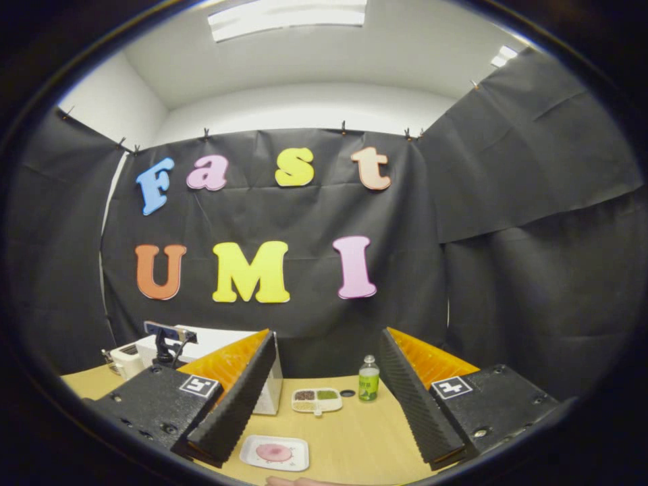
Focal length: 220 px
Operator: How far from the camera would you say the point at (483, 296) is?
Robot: 634 millimeters.
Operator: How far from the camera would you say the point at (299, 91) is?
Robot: 1247 millimeters.
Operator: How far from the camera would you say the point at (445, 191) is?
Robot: 878 millimeters.
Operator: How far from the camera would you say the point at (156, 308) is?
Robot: 748 millimeters.
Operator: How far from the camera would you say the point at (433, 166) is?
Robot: 952 millimeters.
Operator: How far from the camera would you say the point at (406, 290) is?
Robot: 908 millimeters.
